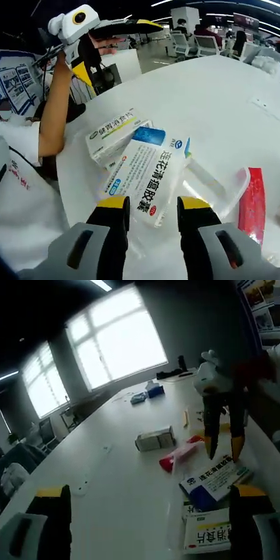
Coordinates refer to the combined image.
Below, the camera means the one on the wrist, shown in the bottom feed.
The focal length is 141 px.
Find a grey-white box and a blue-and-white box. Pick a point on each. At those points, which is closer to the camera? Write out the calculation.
Grey-white box: at (155, 440), depth ≈ 45.6 cm
Blue-and-white box: at (215, 482), depth ≈ 21.1 cm
Depths: 21.1 < 45.6
Closer: blue-and-white box
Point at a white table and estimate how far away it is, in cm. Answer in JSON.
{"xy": [108, 479], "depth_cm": 41.1}
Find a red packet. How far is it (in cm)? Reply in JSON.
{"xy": [174, 455], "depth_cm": 37.7}
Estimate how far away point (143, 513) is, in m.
0.267
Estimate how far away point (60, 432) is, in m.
3.558
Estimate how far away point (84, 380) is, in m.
2.747
